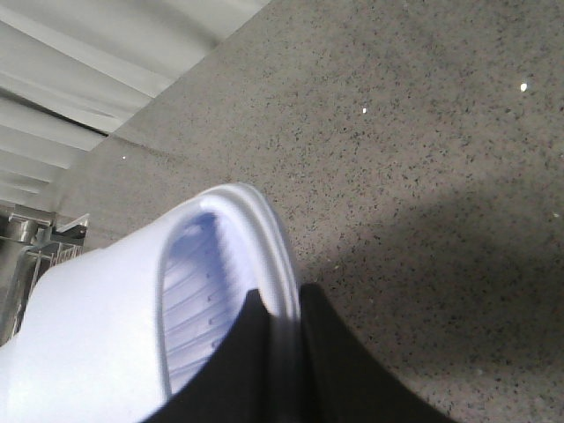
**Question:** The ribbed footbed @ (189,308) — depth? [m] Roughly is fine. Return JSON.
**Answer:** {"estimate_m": 0.17}

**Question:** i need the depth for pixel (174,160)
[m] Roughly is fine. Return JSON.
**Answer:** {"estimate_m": 0.66}

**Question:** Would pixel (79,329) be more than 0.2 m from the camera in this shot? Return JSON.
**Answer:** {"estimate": false}

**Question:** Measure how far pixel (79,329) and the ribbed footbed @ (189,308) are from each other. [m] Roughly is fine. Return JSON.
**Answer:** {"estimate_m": 0.04}

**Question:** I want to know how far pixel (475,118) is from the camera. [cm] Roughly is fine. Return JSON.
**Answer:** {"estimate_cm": 29}

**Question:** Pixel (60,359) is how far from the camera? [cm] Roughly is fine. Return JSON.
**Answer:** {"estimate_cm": 15}

